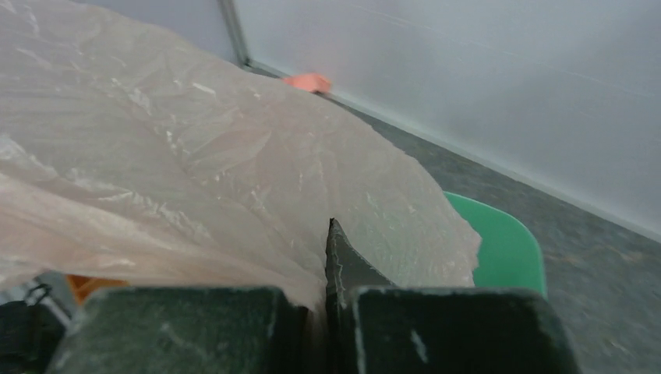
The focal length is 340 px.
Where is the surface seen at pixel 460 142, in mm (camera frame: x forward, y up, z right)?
(745, 100, 291)

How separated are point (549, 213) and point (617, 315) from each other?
0.637 ft

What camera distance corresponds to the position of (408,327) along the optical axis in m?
0.031

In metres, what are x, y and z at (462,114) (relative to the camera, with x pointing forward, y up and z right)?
(0.698, 0.154, 0.278)

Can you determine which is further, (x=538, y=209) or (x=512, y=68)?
(x=538, y=209)

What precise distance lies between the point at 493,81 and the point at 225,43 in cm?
70.5

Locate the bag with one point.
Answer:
(194, 164)

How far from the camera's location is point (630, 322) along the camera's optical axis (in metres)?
0.532

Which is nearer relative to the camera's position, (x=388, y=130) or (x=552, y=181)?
(x=552, y=181)

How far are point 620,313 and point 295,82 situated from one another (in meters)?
0.803

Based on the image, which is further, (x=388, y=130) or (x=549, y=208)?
(x=388, y=130)

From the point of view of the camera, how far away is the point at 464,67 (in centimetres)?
62.4

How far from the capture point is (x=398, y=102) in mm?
781

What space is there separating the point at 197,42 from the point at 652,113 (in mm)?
935

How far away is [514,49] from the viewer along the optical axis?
1.803 ft

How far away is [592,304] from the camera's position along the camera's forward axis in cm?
55.0

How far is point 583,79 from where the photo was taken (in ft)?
1.707

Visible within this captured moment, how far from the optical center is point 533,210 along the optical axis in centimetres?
65.2
